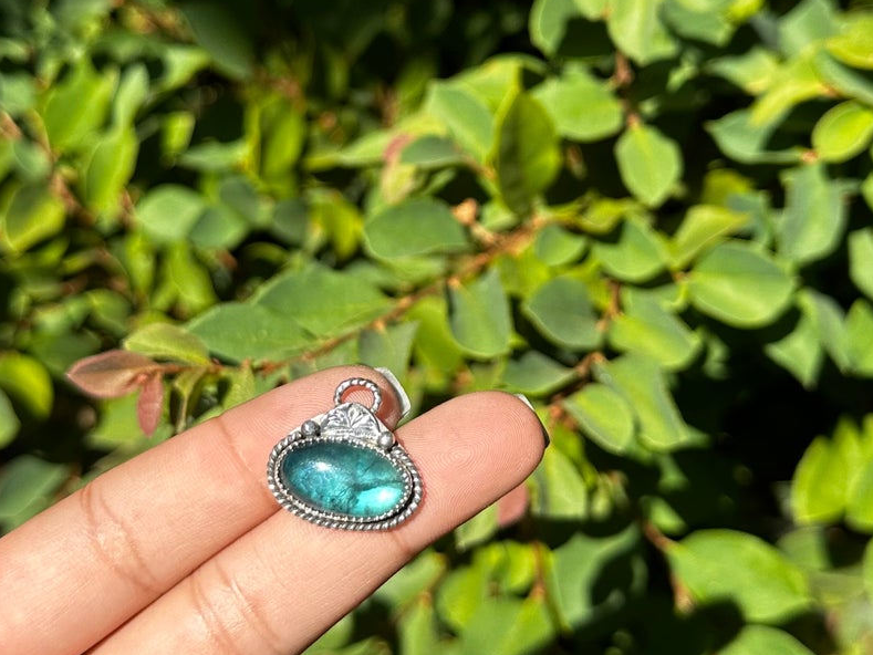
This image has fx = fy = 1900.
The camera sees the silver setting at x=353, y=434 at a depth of 24 cm.
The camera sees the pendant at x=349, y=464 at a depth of 24 cm.
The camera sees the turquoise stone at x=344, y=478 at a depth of 24 cm.
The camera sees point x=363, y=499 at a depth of 24 cm.
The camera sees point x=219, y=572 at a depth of 25 cm.
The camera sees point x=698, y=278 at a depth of 26 cm.
